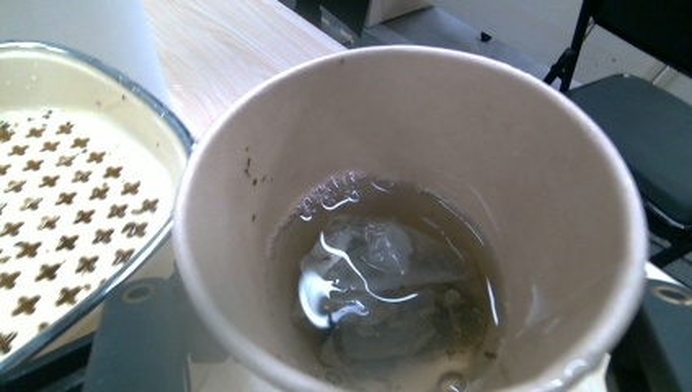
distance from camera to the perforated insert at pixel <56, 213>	131mm
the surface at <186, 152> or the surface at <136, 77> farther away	the surface at <136, 77>
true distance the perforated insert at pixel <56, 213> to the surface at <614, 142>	909mm
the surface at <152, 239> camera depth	126mm
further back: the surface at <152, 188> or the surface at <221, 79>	the surface at <221, 79>
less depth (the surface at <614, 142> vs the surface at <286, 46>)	the surface at <286, 46>
